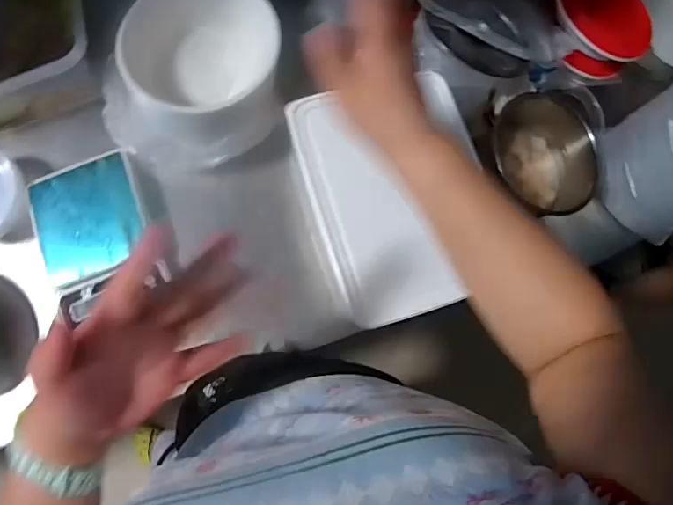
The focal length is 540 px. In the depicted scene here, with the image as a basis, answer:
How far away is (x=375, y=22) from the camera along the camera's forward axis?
15.38 inches

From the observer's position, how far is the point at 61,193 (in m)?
0.592

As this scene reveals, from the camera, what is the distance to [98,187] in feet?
1.976

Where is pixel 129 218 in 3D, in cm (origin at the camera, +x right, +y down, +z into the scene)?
(-24.4, -4.0, 60.8)

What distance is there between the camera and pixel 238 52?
0.539 meters

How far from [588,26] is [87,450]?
0.750m

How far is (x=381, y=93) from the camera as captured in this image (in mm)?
400

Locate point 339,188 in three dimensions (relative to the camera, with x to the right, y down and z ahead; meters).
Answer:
(0.004, -0.066, 0.562)

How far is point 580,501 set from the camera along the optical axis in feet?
0.712

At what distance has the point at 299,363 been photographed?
2.128 feet

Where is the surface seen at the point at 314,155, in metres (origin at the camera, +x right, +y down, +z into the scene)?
(-0.023, -0.102, 0.567)

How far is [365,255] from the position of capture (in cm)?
55.3

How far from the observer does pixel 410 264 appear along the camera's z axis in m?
0.554

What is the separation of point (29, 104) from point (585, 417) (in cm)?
71.3
